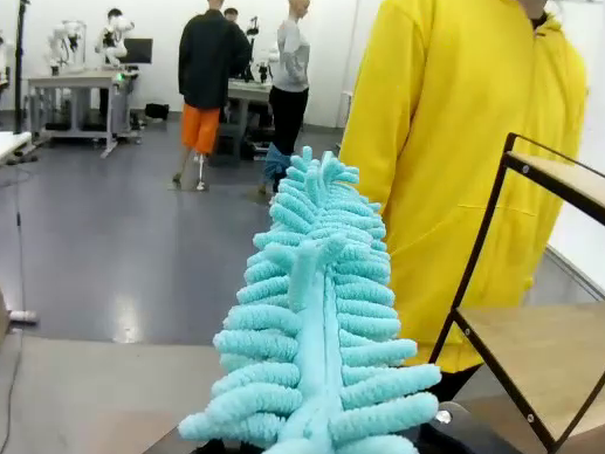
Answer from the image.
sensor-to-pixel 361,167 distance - 0.67 m.
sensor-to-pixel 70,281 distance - 1.99 m.
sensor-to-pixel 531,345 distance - 0.39 m.
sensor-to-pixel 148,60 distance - 4.12 m.
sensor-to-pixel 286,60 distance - 2.81 m.
